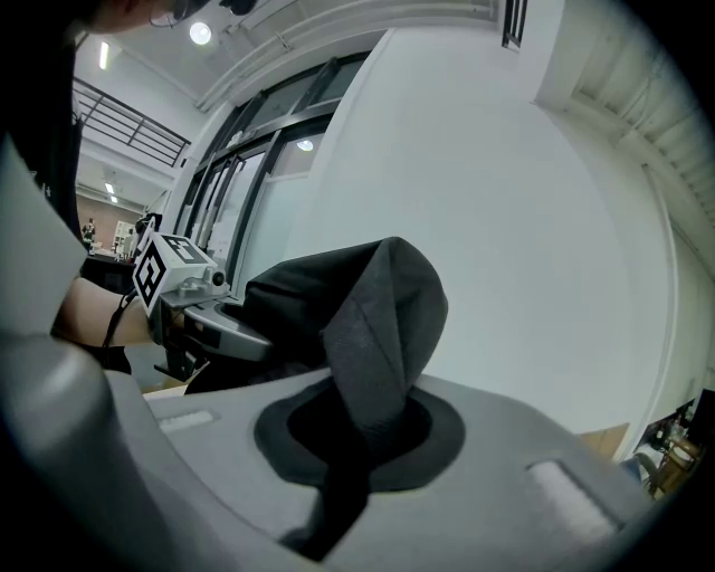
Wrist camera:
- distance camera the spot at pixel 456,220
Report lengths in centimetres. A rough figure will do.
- About 50 cm.
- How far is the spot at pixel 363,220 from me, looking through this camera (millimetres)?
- Depth: 601 mm.
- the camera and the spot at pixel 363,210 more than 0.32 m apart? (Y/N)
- Y
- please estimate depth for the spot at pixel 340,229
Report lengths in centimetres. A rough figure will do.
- Somewhere near 63 cm.
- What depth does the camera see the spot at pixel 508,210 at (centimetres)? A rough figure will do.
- Estimated at 44 cm.
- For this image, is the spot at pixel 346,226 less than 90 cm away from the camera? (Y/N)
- Y
